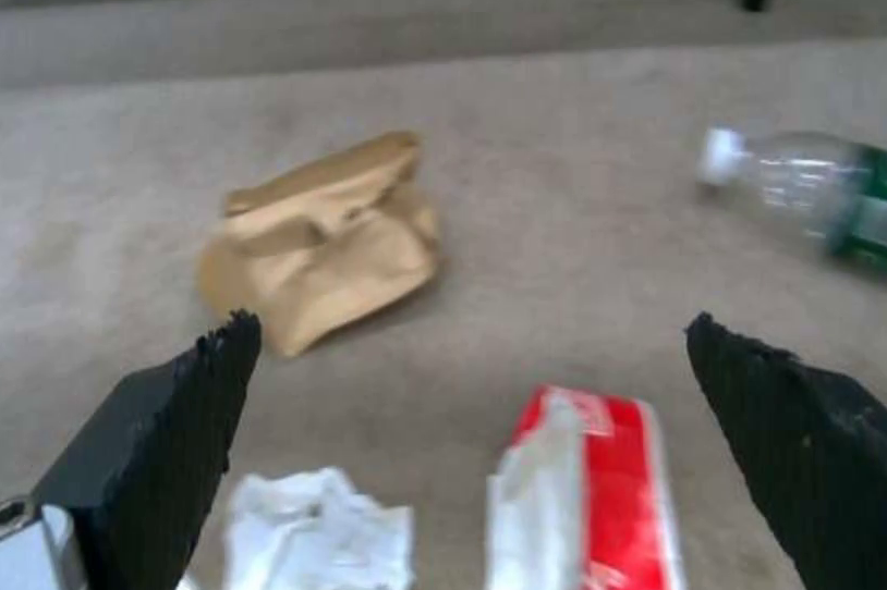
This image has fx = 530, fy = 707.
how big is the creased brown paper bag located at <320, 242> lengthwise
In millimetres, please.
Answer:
I'd put the creased brown paper bag located at <320, 242> at 167 millimetres.
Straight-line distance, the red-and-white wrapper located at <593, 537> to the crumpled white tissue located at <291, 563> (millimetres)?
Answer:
About 160 millimetres.
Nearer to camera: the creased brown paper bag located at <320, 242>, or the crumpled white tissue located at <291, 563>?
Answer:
the crumpled white tissue
